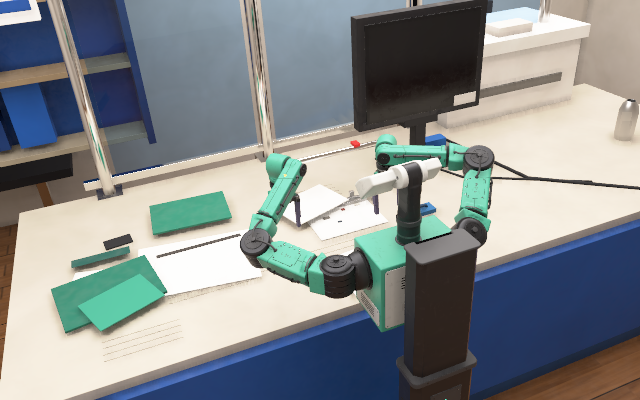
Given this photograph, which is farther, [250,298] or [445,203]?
[445,203]

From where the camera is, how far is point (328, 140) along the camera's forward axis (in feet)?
15.07

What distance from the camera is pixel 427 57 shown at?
2481 millimetres

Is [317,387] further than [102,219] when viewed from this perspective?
No

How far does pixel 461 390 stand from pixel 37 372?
4.153 feet

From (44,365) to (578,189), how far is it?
2180mm

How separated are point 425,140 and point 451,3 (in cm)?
70.2

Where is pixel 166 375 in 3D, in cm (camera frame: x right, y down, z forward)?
(-47.3, 54.1, 173.5)

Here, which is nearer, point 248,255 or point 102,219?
point 248,255

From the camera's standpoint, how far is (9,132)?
304.1cm

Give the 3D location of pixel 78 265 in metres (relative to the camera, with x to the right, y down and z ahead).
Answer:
(-0.926, 0.251, 2.158)

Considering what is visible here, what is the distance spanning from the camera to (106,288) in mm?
2030

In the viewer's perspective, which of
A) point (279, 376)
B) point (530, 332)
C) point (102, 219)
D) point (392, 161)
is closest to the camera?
point (392, 161)

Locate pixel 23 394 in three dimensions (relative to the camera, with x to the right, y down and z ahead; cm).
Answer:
(-87.2, 57.2, 165.6)

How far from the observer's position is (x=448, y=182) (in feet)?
8.46

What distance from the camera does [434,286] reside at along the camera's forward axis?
4.277 ft

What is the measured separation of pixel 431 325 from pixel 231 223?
1.23m

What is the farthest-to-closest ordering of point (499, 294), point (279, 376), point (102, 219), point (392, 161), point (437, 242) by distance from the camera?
point (102, 219), point (499, 294), point (279, 376), point (392, 161), point (437, 242)

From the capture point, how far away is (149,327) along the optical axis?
1.87 m

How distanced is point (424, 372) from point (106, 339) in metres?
1.04

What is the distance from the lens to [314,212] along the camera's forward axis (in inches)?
93.20

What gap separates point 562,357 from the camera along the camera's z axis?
8.193 feet

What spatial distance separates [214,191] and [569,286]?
159.4 centimetres
